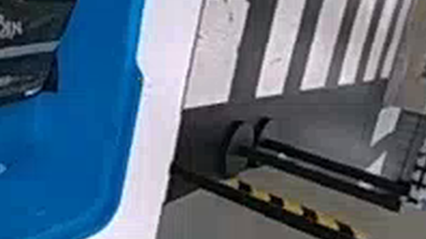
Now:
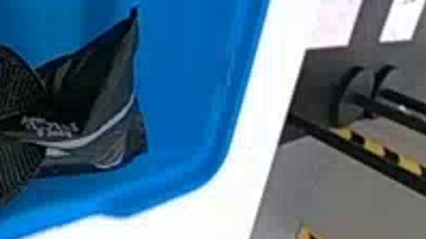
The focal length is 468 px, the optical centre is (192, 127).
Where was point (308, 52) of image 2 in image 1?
[191, 111]
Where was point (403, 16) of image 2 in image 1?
[273, 73]
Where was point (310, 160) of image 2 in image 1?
[204, 211]
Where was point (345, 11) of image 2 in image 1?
[222, 72]
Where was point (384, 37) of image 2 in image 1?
[258, 93]
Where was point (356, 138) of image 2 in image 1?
[243, 187]
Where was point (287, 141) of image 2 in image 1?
[179, 196]
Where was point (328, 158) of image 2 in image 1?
[220, 208]
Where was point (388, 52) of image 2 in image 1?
[263, 106]
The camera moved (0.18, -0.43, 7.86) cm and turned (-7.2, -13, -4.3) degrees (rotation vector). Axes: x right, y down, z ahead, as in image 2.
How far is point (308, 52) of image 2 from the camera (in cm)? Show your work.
Same point in image 1: (191, 111)
Lens distortion: small
Without the rotation = (191, 111) rotated by (7.2, 13, 4.3) degrees = (303, 54)
Shift in x = 303 - 308 = -5 px, too small to triangulate
Estimated depth ≈ 193.9 cm
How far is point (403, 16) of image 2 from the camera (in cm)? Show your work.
Same point in image 1: (273, 73)
Lens distortion: small
Without the rotation = (273, 73) rotated by (7.2, 13, 4.3) degrees = (399, 17)
Shift in x = 399 - 403 = -4 px, too small to triangulate
Estimated depth ≈ 242.4 cm
